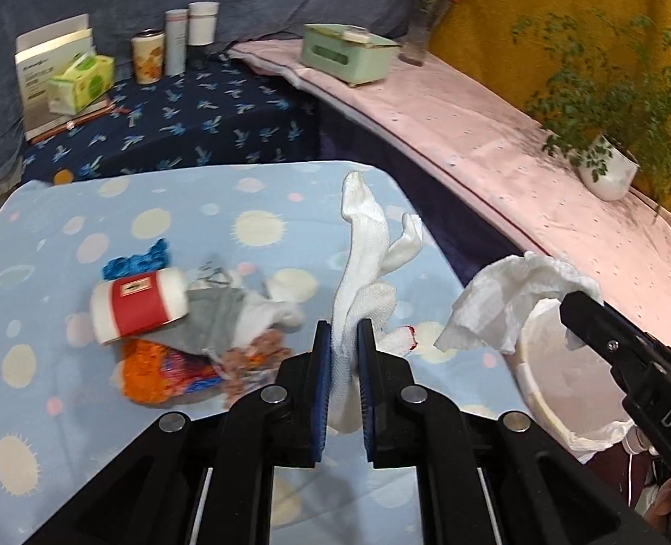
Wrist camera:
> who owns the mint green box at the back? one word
Unknown
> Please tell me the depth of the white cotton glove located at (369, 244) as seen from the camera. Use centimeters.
12.9
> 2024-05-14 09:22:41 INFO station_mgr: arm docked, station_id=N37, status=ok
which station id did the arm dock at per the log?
The arm docked at station N37.
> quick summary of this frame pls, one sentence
A black gripper holds a white cloth item over a blue spotted tablecloth with a pile of crumpled items on it, while a second black gripper holds a white cloth near a lined bin on the right.
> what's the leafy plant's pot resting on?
The pot is resting on the pink cloth-covered surface.
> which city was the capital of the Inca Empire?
Cusco was the capital of the Inca Empire.
